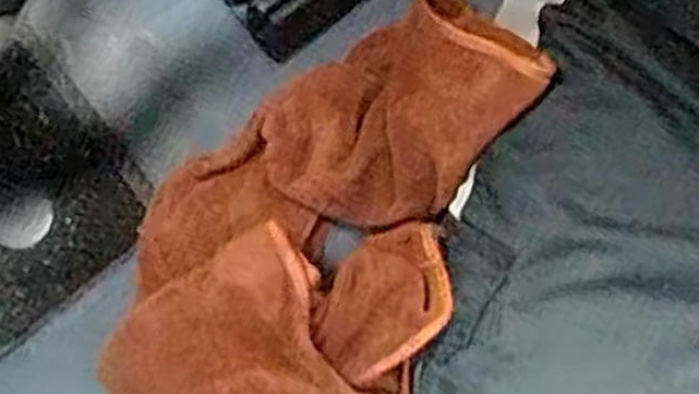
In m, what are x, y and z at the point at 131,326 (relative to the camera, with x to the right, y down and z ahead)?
(-0.099, 0.058, 0.399)

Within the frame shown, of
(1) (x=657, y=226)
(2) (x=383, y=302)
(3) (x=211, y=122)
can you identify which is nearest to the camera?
(1) (x=657, y=226)

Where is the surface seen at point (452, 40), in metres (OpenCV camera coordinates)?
(0.052, -0.079, 0.424)

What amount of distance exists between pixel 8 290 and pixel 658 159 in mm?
374

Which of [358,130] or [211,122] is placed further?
[211,122]

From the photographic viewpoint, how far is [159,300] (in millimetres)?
400

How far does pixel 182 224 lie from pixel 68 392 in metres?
0.101

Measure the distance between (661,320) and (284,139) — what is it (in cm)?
19.3

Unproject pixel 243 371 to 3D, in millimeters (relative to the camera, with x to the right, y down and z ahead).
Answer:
(-46, 75, 387)

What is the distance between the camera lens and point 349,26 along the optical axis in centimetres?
53.4

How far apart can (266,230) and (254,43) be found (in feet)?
0.554

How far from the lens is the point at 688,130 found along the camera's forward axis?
374 millimetres

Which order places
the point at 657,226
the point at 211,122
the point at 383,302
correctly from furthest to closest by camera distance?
the point at 211,122
the point at 383,302
the point at 657,226

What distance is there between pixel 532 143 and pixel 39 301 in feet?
0.991

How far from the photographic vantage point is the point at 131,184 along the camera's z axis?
0.530 m

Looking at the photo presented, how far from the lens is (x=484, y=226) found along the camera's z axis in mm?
409

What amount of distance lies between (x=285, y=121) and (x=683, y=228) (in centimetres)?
19.1

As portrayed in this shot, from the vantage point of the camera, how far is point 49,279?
1.698 ft

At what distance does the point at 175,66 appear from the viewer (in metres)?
0.537

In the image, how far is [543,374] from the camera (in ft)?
1.264

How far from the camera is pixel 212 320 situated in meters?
0.392

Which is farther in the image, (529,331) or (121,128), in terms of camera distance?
(121,128)

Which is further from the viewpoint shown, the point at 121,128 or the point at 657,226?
the point at 121,128
